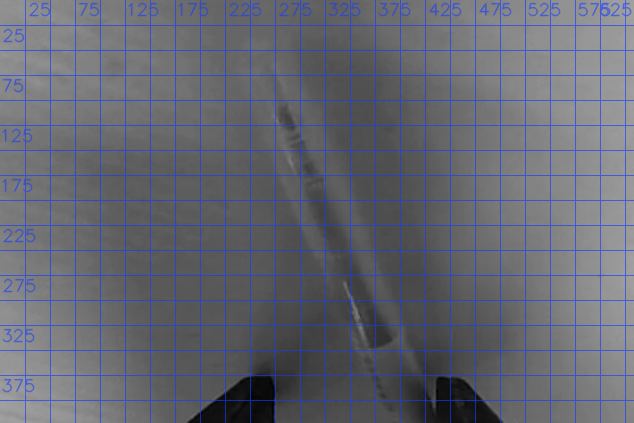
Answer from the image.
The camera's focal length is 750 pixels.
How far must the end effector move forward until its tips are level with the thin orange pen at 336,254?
The remaining forward travel before the fingers are even with the thin orange pen at 336,254 is 0.008 metres.
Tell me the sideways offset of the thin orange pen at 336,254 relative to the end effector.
In the left-right direction, the thin orange pen at 336,254 is displaced from the claw by 0.002 metres to the left.
